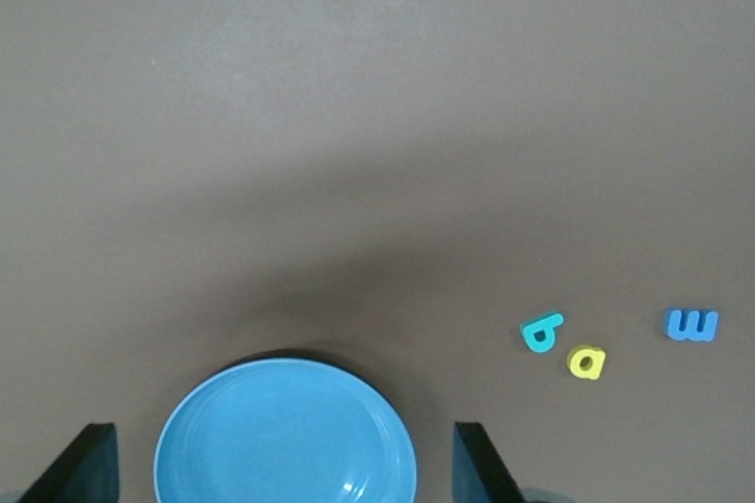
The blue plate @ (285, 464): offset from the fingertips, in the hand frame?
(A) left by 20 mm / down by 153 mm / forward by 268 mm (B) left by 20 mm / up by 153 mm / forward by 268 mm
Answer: A
